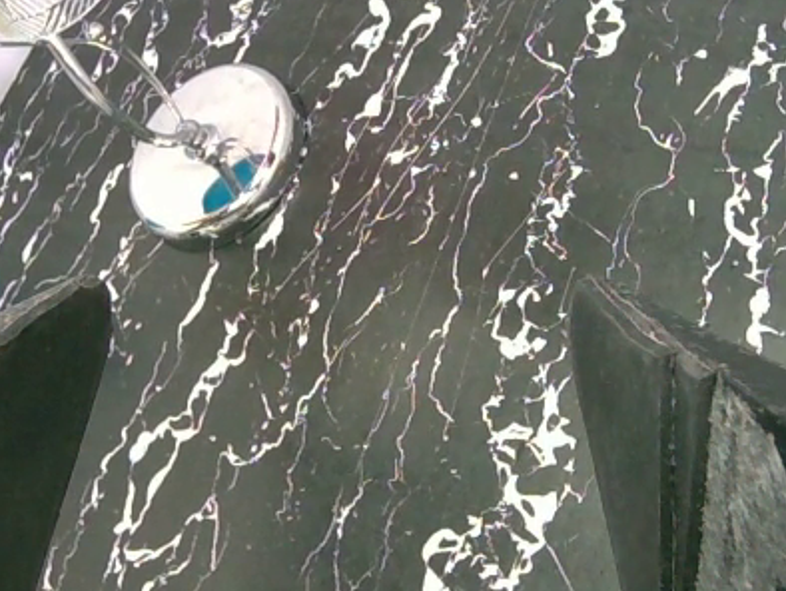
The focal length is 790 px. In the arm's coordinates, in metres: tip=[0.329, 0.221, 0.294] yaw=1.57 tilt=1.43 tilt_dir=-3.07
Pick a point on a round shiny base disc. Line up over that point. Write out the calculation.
Round shiny base disc: at (182, 196)
Going straight down, the gripper lands at: (634, 507)
Error right in the picture ≈ -0.267 m
Error up in the picture ≈ 0.227 m
Picture right, in the arm's axes = (cos(yaw), sin(yaw)) = (cos(1.57), sin(1.57)) = (0.001, 1.000)
Picture up, in the arm's axes = (-sin(yaw), cos(yaw)) = (-1.000, 0.001)
Move = error right * picture right + error up * picture up = -0.267 * (0.001, 1.000) + 0.227 * (-1.000, 0.001) = (-0.227, -0.267) m
New position = tip + move = (0.329, 0.221) + (-0.227, -0.267) = (0.102, -0.046) m
Distance to move = sqrt((-0.227)^2 + (-0.267)^2) = 0.350 m
Lined up already (within 0.02 m)? 0.350 >= 0.02, so no
